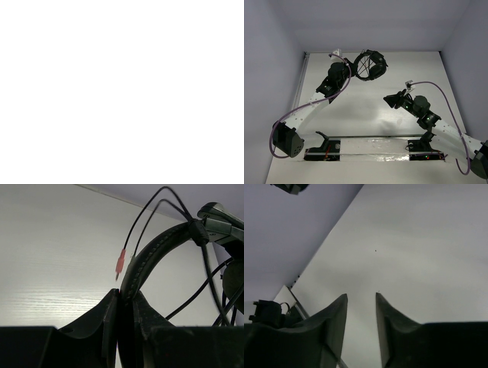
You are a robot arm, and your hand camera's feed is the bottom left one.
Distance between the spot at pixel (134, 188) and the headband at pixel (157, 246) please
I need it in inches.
~20.8 inches.
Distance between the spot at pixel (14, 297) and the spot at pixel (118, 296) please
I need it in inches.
~12.1 inches.
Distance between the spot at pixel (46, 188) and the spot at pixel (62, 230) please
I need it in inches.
~4.6 inches.
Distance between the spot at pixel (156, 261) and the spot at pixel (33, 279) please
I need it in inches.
~13.0 inches.
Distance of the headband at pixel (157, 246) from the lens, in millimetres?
~131 millimetres.
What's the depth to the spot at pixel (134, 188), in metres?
~0.596 metres.
